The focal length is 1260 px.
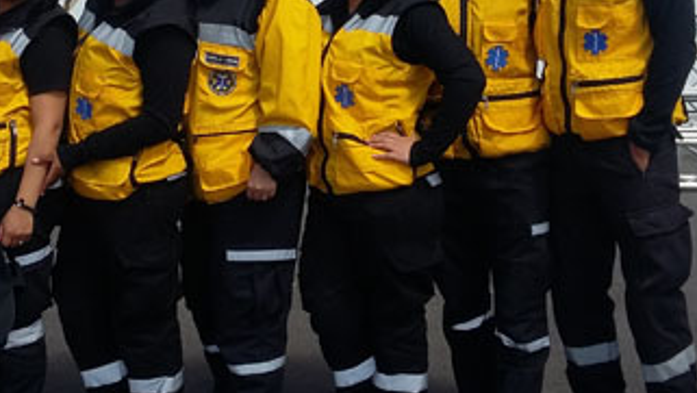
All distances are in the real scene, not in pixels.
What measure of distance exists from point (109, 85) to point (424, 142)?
101 cm

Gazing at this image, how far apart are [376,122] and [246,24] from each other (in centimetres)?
51

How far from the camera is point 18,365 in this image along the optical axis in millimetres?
4258

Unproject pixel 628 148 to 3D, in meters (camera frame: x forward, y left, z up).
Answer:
(3.99, -0.86, 0.15)

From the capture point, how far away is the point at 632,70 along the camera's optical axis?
3967 millimetres

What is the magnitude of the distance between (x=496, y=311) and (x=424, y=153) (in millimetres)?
657

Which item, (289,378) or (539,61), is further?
(289,378)

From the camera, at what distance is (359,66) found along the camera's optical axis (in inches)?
156

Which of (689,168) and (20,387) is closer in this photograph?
(20,387)

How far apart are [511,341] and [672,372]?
0.51 metres

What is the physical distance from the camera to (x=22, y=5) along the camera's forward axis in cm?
409

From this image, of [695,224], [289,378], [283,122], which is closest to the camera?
[283,122]

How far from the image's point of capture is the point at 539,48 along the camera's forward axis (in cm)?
412

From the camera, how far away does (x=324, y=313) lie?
13.7 ft

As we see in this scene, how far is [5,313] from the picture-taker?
4.10 m

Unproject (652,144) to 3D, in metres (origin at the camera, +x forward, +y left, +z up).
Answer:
(3.95, -0.93, 0.16)

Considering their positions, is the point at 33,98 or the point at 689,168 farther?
the point at 689,168

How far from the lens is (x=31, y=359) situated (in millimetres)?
4265

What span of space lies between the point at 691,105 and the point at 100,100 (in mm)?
7580

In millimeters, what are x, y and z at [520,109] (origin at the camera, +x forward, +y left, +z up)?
(4104, -548, 280)

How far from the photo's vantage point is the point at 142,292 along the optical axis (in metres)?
4.11

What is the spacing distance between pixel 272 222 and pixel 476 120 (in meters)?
0.73

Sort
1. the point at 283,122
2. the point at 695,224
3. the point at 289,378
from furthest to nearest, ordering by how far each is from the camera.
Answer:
the point at 695,224
the point at 289,378
the point at 283,122
